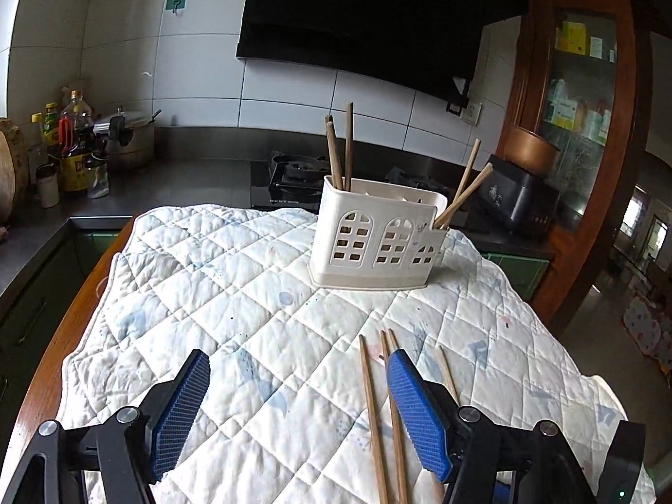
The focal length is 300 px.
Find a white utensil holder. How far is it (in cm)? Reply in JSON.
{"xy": [377, 239], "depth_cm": 38.7}
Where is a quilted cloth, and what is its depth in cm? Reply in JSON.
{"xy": [269, 502], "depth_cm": 18.4}
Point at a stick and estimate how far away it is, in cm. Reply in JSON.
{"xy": [364, 351], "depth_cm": 33.0}
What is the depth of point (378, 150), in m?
1.086
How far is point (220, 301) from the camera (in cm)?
37.0
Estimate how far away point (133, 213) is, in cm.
58.8
